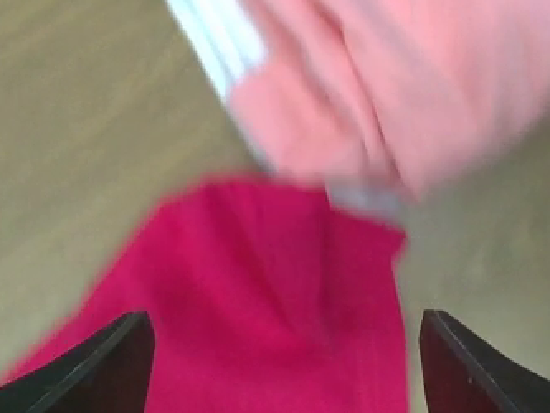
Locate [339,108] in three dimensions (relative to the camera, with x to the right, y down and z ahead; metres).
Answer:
(0.022, -0.033, 0.221)

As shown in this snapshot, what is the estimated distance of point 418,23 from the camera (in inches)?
8.45

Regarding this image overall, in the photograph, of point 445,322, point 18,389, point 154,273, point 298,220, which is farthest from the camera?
point 154,273

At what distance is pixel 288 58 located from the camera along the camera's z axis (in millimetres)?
240

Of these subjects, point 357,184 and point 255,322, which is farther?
point 255,322

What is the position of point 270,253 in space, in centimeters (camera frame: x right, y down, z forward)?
(-0.2, 1.9, 26.0)

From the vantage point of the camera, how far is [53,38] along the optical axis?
0.959ft

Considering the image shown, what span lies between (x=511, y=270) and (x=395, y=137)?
10.3cm

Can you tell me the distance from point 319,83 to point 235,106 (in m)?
0.033

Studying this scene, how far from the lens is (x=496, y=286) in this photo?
0.906 feet

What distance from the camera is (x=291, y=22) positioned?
218 millimetres

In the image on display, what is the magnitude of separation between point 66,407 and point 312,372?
18.9 cm

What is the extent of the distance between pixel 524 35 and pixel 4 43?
0.217 metres

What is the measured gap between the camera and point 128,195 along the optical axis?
28.7 cm

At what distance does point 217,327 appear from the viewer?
0.899ft

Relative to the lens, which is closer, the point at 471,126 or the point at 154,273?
the point at 471,126

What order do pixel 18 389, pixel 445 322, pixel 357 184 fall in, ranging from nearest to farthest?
pixel 18 389, pixel 445 322, pixel 357 184

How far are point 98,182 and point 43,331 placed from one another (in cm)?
6.9

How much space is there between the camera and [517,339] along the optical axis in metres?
0.275

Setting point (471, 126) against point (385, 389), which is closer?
point (471, 126)

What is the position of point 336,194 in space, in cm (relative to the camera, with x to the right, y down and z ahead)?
(2.4, -0.5, 25.1)

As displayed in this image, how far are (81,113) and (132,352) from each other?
0.180 metres

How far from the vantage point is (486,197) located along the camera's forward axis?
10.95 inches
